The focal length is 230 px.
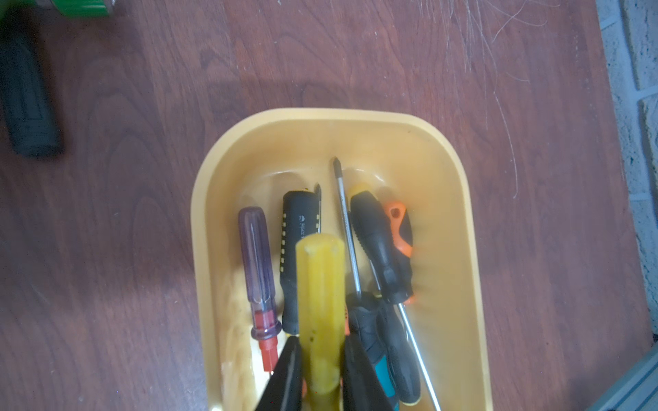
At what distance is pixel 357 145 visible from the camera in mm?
165

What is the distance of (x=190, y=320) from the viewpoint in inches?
6.22

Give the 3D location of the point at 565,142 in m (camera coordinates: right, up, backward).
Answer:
(0.303, 0.080, -0.289)

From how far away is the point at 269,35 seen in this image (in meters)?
0.182

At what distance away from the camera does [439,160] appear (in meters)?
0.161

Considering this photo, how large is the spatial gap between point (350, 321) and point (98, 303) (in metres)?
0.164

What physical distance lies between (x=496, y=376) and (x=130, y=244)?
351mm

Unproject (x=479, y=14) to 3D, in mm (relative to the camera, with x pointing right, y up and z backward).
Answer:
(170, 200, -252)

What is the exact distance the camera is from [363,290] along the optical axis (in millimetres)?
187

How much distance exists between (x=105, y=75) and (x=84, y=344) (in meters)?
0.159

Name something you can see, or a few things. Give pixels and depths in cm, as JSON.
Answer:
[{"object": "storage box", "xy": [445, 249], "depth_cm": 17.2}, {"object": "yellow-handled screwdriver", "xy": [320, 277], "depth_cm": 6.7}]

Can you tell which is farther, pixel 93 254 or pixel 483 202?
pixel 483 202

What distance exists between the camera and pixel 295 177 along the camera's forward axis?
180mm

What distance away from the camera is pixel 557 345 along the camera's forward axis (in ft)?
0.891

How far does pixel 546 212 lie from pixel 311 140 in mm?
302

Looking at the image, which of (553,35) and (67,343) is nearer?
(67,343)

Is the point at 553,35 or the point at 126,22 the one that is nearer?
the point at 126,22

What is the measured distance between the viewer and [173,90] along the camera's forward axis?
16.0 cm
